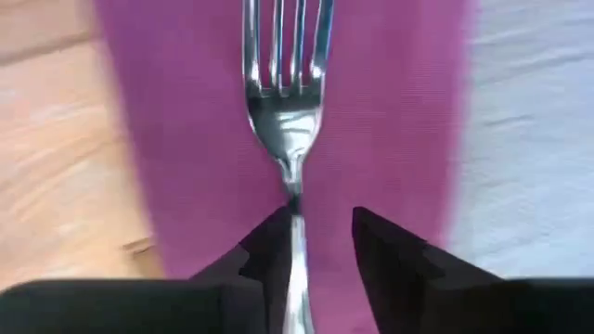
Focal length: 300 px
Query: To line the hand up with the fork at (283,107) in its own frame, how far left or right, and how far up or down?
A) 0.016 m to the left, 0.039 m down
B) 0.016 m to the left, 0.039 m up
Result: B
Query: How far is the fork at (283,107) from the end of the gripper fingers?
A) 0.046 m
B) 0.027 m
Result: A
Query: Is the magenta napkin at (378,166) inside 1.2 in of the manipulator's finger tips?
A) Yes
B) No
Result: B
